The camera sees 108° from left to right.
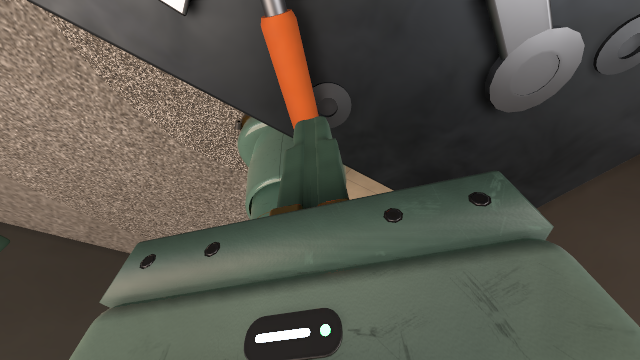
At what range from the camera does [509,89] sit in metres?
0.209

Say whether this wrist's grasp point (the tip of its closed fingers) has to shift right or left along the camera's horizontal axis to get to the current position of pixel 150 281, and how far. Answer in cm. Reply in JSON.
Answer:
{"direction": "left", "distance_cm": 4.2}

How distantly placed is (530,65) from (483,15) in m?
0.061

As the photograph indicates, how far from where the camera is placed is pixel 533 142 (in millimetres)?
259

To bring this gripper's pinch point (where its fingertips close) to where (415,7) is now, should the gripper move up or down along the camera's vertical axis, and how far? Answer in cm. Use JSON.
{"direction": "up", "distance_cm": 9.9}

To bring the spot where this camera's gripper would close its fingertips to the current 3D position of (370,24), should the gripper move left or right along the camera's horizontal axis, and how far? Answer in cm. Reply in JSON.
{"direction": "right", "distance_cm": 4.3}

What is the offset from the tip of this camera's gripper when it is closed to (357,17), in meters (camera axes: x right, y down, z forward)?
(0.032, -0.094, 0.031)

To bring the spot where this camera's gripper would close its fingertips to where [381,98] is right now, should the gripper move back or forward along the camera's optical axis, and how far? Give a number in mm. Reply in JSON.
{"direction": "forward", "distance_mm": 74}

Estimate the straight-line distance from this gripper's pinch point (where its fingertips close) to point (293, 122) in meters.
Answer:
0.069

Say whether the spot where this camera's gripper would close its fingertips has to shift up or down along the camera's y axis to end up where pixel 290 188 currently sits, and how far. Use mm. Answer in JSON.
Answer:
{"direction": "down", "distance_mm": 34}

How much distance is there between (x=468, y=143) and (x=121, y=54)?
123.1cm

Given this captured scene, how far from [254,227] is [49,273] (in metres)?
2.426

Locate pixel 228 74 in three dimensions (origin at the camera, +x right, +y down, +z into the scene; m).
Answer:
(-0.080, -0.093, 0.208)

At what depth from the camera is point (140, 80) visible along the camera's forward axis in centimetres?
98.7

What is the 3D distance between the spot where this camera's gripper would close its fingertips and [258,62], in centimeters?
10.0

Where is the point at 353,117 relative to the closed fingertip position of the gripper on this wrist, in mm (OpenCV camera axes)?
(37, -32, 87)

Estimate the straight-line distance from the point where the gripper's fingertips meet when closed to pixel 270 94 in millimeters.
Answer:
96

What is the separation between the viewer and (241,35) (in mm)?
188

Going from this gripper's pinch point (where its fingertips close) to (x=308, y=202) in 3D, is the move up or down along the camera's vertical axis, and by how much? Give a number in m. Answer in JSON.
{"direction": "down", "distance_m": 0.039}

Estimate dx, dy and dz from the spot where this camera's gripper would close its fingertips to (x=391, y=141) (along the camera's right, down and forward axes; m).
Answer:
(0.081, -0.012, 0.107)
